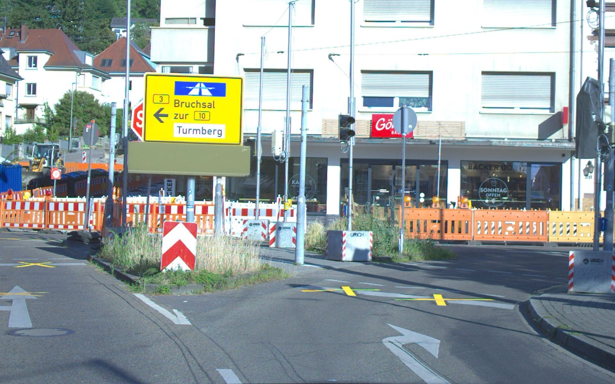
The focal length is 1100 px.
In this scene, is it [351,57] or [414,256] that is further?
[351,57]

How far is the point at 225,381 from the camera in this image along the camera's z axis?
894cm

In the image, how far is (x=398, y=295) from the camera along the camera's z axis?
16519mm

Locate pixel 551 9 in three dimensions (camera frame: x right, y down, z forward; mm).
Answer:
(8548, -6172, 38097)

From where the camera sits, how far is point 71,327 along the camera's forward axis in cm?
1209

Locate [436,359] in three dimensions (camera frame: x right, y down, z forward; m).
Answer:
(1.24, 1.61, 10.34)

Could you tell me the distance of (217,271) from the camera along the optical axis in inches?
676

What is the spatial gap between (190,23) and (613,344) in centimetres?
3154

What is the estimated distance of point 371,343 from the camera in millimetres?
11228

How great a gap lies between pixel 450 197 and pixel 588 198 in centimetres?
470

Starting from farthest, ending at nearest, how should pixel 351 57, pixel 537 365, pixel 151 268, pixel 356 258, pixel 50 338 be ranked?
pixel 351 57
pixel 356 258
pixel 151 268
pixel 50 338
pixel 537 365

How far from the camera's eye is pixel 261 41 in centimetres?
3928

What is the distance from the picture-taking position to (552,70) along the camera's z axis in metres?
37.8

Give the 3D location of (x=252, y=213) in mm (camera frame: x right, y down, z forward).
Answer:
(-1717, 820, 35313)

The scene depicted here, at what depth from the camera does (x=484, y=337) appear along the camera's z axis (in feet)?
39.6

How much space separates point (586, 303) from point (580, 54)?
24.3m

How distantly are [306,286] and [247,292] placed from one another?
4.40 feet

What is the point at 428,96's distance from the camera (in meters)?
38.6

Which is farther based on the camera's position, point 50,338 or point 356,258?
point 356,258

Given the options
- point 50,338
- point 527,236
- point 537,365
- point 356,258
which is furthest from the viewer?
point 527,236

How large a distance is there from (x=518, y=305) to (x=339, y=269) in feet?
18.9

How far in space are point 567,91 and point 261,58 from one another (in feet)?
35.2

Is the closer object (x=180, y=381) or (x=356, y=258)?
(x=180, y=381)
